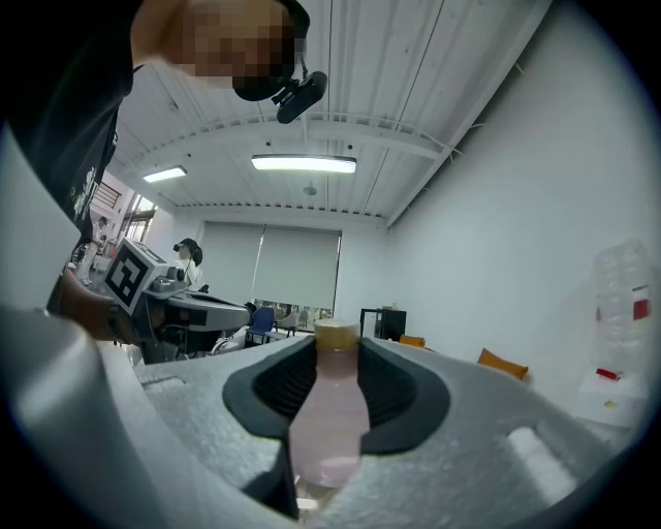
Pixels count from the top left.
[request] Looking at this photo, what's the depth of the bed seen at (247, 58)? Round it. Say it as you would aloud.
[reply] bed not found
[request] With the strip light seen at (306, 162) as zero, what's the depth of the point at (375, 308)? Round it. Say it as you would aloud.
[reply] one hundred forty-six centimetres
[request] Between the point at (321, 258) and the point at (439, 227), what's closest to the camera?
[reply] the point at (439, 227)
